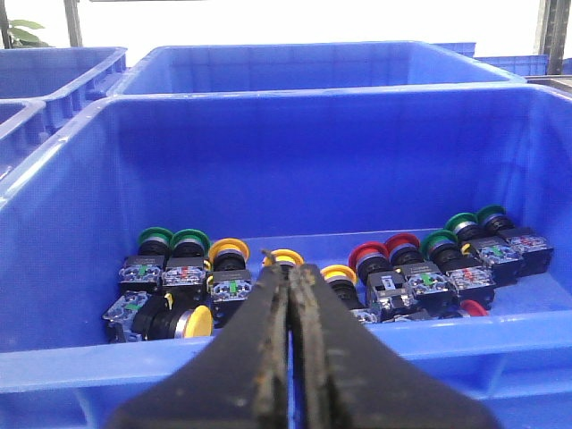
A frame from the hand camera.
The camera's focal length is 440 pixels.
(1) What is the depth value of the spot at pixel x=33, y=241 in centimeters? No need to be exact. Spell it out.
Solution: Twenty-five centimetres
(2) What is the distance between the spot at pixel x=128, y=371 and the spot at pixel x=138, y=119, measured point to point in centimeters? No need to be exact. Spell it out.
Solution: Thirty-one centimetres
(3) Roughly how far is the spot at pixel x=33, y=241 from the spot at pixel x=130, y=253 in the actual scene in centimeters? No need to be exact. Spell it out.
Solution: Seventeen centimetres
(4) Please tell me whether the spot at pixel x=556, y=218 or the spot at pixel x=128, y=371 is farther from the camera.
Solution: The spot at pixel x=556, y=218
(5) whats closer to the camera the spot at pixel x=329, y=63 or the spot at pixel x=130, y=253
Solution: The spot at pixel x=130, y=253
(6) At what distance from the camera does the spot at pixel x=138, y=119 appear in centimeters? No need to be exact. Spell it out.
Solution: Forty centimetres
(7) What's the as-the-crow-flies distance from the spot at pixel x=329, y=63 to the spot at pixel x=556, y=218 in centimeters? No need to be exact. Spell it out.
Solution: Forty-four centimetres
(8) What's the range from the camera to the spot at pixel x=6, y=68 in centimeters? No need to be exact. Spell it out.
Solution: Sixty-six centimetres
